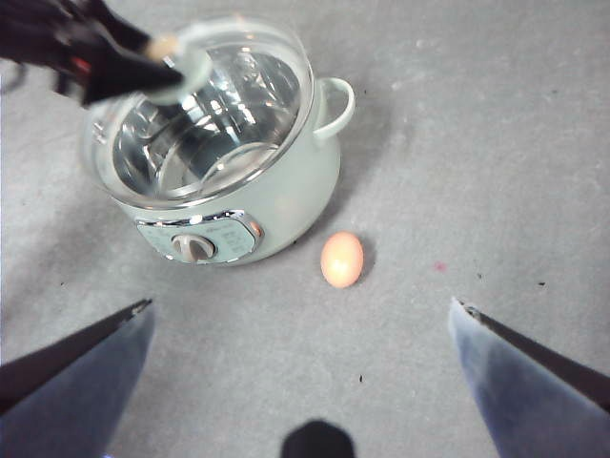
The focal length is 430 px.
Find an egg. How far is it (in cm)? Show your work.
Position in the image: (342, 259)
Edge pixels: (342, 231), (342, 288)
Size in the image = 288 - 231 = 57 px
Actual size ≈ 5.8 cm
Distance from the camera = focal length · actual size / size in the image = 430 · 5.8 / 57 = 43.8 cm
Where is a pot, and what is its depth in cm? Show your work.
Position in the image: (287, 204)
Edge pixels: (135, 223), (312, 72)
Size in the image = √((312 - 135)² + (223 - 72)²) = 233 px
Actual size ≈ 22.4 cm
Distance from the camera = focal length · actual size / size in the image = 430 · 22.4 / 233 = 41.3 cm
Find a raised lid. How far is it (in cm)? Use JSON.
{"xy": [239, 95], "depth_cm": 49.8}
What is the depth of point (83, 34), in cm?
33.1
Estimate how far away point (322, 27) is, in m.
0.663
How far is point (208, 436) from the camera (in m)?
0.398
